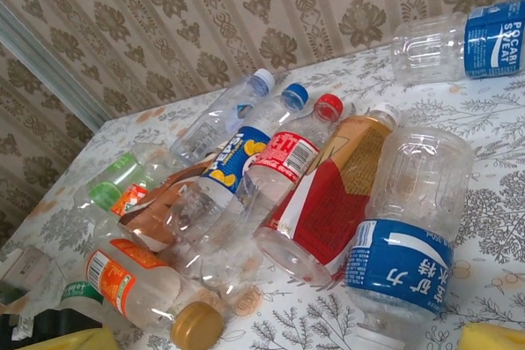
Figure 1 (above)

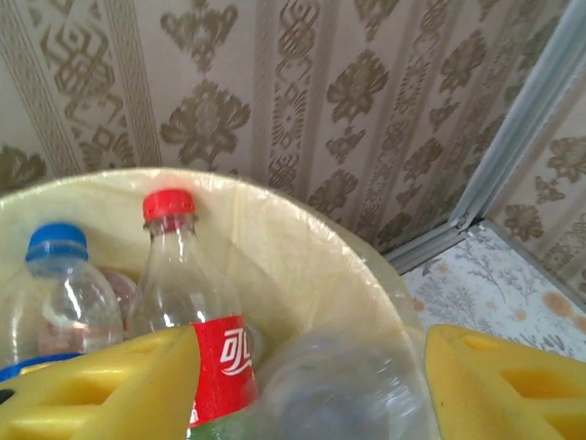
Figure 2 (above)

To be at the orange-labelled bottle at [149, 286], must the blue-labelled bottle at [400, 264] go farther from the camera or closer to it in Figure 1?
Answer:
farther
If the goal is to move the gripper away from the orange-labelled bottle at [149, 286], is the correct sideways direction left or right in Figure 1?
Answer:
right
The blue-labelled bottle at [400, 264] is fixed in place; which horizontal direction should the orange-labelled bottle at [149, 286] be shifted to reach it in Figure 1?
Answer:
right
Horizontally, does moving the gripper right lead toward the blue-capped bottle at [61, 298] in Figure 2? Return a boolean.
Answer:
False
